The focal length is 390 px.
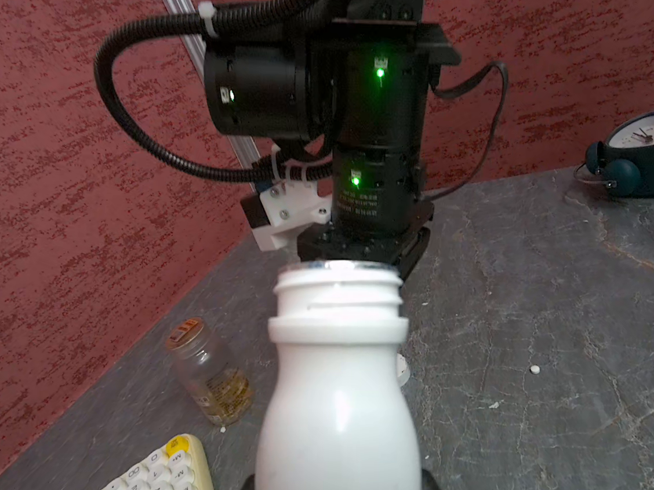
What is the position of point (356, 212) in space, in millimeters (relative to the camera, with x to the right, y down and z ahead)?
(19, -19, 251)

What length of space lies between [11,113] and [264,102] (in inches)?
18.66

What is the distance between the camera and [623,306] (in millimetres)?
310

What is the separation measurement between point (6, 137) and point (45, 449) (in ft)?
1.188

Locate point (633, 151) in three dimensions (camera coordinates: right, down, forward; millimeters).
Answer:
(313, -88, 397)

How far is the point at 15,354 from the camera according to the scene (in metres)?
0.497

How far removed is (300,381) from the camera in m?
0.073

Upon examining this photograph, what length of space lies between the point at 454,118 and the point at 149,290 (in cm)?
55.9

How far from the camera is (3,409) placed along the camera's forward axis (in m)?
0.480

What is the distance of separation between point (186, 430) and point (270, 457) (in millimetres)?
370

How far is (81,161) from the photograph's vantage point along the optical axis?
0.582 metres

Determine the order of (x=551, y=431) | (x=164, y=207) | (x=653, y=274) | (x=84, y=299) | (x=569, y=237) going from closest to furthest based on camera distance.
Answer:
(x=551, y=431)
(x=653, y=274)
(x=569, y=237)
(x=84, y=299)
(x=164, y=207)

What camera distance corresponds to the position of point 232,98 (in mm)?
231

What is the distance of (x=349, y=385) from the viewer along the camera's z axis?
0.071 meters

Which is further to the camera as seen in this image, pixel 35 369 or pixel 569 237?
pixel 35 369

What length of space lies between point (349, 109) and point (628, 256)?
30.5cm

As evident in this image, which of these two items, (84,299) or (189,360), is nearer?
(189,360)

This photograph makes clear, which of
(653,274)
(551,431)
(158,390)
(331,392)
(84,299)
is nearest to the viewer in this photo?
(331,392)

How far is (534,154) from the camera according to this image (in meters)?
0.608

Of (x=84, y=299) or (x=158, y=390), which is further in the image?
(x=84, y=299)

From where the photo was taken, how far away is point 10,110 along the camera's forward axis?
1.700 ft

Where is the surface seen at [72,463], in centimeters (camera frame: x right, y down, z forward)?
(-27.4, 22.1, 41.6)
